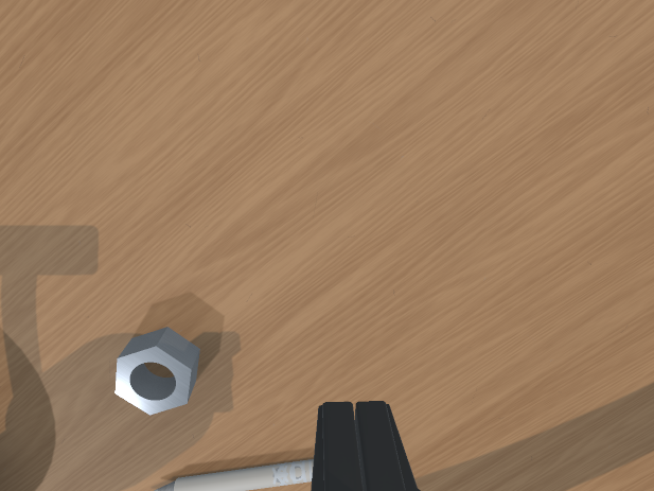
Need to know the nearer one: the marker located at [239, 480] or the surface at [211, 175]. Looks like the surface at [211, 175].
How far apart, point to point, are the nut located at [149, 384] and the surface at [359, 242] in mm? Roughly 143 mm in a straight line.
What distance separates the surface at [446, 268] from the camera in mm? Looks like 242 mm.
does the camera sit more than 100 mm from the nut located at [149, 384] yes
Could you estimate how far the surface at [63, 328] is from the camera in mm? It's roughly 245 mm from the lens.
